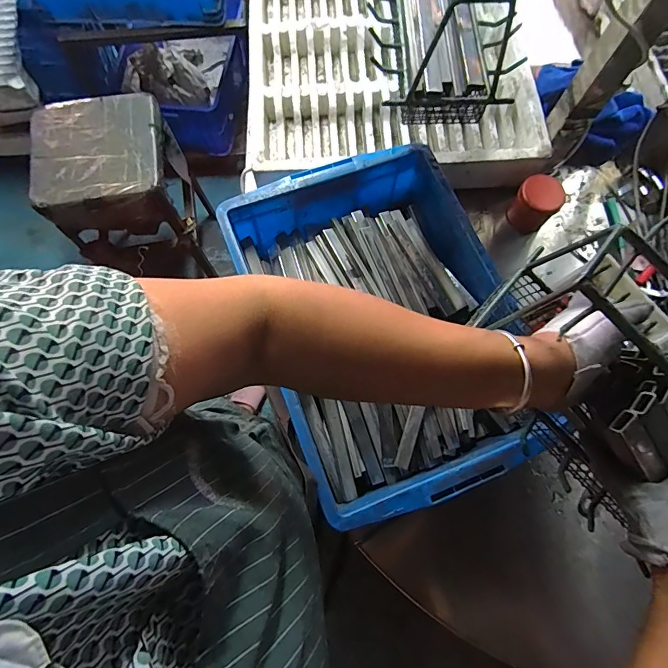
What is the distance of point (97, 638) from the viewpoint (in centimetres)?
17.2

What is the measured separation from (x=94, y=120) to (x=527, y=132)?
3.047 ft

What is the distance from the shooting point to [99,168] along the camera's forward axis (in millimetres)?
912

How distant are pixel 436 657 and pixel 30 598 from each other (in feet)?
4.06

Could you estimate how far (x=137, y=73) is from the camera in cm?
128.8

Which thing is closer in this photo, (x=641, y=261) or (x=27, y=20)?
(x=641, y=261)

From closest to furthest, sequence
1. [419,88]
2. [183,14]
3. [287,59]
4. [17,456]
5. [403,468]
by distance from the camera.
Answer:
[17,456] < [419,88] < [403,468] < [287,59] < [183,14]

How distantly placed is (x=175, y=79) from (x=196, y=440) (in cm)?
146.6

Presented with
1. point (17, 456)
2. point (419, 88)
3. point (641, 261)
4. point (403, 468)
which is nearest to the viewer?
point (17, 456)

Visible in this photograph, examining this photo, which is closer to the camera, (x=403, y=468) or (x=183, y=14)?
(x=403, y=468)

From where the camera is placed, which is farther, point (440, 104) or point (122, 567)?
point (440, 104)

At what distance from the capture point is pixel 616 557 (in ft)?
2.03

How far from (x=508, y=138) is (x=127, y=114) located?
82.8 centimetres

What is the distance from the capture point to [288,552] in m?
0.29

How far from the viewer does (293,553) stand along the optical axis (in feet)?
0.95

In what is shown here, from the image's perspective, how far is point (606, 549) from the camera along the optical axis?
0.63 metres

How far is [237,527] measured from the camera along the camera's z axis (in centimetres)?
22.9

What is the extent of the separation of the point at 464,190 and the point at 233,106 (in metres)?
0.97

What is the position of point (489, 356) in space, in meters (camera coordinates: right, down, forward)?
(0.106, 0.016, 0.282)

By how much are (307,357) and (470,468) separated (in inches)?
13.31

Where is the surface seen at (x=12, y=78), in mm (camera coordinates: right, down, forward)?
(-865, -688, 1109)

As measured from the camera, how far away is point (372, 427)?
0.60 m

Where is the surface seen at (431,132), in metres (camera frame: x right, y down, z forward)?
(0.189, -0.390, 0.797)
